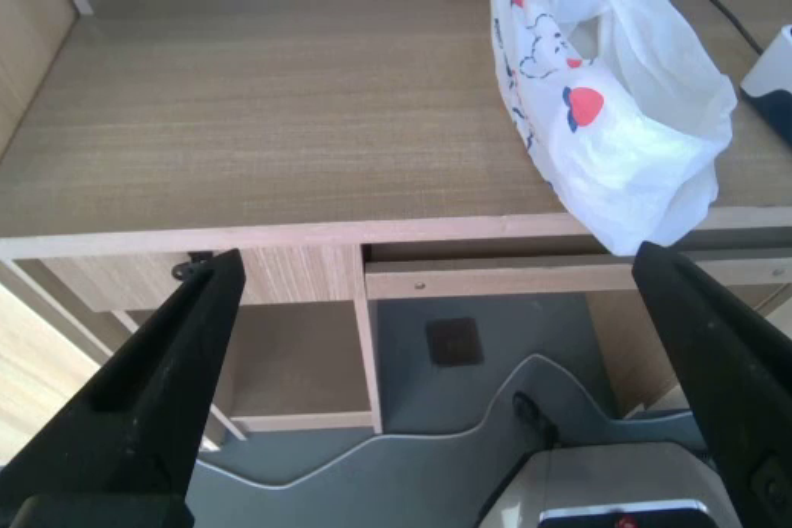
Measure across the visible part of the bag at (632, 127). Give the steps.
Physical size ≈ 15.9 cm
Endpoints: (517, 127), (730, 127)
Size in the image = 730 - 517 = 213 px
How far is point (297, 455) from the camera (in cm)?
100.1
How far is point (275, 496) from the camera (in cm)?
96.2
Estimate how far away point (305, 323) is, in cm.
103.5
